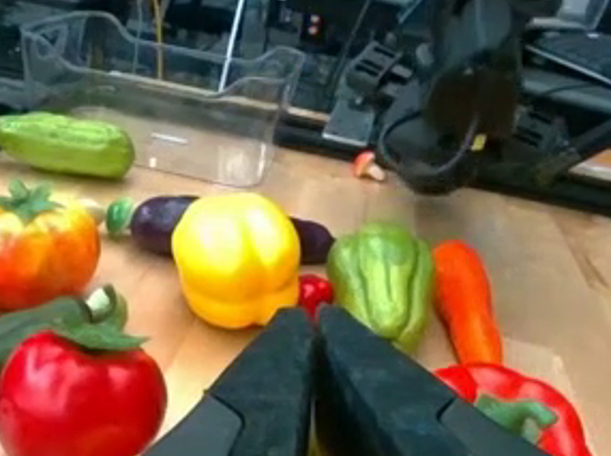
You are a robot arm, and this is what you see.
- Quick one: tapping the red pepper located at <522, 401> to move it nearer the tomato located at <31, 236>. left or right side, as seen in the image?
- Right
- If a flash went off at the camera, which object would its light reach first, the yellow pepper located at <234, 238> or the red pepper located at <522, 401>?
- The red pepper
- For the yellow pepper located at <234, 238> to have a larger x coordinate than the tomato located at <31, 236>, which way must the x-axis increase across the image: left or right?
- Right
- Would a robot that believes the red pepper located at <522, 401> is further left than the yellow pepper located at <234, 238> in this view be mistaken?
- Yes
